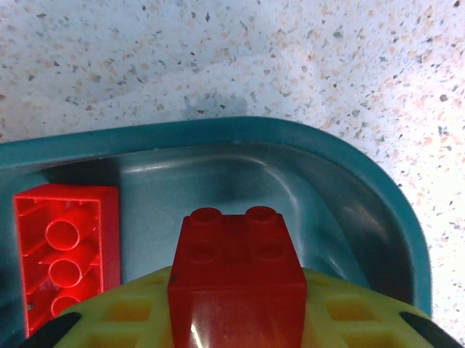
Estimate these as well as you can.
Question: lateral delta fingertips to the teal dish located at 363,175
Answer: 0.030 metres to the right.

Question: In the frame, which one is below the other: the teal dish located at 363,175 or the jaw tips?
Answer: The jaw tips.

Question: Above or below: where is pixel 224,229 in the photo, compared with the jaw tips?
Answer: Above.

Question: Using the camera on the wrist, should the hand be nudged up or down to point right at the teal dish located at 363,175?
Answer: Up.

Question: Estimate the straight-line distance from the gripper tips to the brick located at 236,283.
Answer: 0.028 metres.

